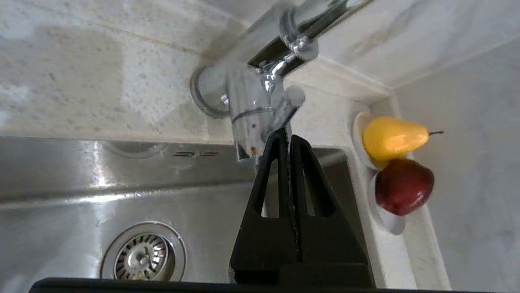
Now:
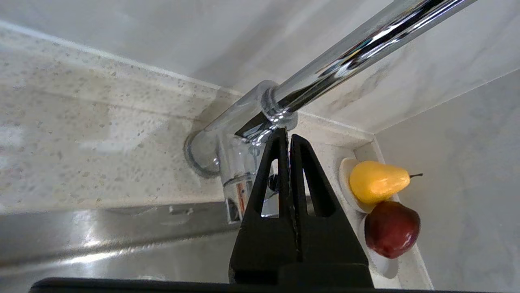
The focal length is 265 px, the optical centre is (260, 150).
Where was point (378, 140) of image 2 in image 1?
[397, 96]
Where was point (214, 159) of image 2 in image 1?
[223, 97]
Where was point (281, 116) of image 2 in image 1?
[301, 42]
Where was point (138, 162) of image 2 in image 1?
[140, 94]
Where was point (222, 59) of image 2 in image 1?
out of view
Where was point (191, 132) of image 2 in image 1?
[197, 67]
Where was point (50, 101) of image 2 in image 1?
[38, 15]
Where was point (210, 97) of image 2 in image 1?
[219, 25]
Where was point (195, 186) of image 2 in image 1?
[202, 125]
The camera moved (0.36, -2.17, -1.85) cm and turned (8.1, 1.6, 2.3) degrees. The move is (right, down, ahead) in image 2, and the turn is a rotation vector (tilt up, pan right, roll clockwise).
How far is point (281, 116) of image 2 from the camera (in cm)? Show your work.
Match in image 1: (301, 42)
Lens distortion: small
With the camera's turn undone = (301, 42) rotated by (-8.1, -1.6, -2.3) degrees = (288, 83)
Parallax in y = 83 − 116 = -33 px
Pixels from centre = 83 − 150 = -67 px
Depth = (focal length × move down − pixels from centre × move ahead) / parallax = (265 × (-2.17) − (-67) × (-1.85)) / (-33) = (-575.05 − 123.95) / (-33) = -699 / (-33) = 21.2 cm
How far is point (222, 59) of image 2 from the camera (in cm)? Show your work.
Match in image 1: out of view, so can't triangulate
Depth by eye ≈ 23.9 cm
